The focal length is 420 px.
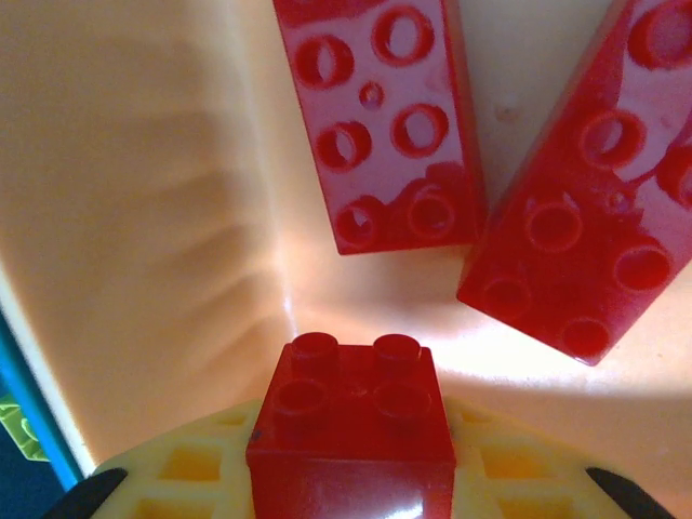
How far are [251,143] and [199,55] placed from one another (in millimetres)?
24

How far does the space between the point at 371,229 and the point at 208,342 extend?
5.5 centimetres

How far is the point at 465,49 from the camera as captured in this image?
0.087 m

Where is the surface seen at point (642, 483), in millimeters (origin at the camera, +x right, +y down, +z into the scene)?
(79, 59, 113)

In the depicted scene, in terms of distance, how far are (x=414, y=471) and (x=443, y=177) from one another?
0.168ft

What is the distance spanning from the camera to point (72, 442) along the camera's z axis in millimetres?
84

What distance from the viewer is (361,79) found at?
0.078 metres

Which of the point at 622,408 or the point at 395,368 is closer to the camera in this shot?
the point at 395,368

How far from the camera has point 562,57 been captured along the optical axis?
82 millimetres

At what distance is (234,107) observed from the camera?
0.109m

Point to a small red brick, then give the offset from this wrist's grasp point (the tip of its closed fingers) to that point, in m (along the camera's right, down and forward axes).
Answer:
(348, 417), offset (-0.001, -0.010, -0.024)

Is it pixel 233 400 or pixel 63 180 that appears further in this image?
pixel 233 400

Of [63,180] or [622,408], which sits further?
[622,408]

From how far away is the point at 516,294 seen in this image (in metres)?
0.085

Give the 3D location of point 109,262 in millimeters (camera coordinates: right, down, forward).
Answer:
(-48, 0, 86)

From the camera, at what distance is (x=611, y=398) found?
10.7 cm

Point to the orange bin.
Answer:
(141,215)

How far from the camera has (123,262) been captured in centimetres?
8.9
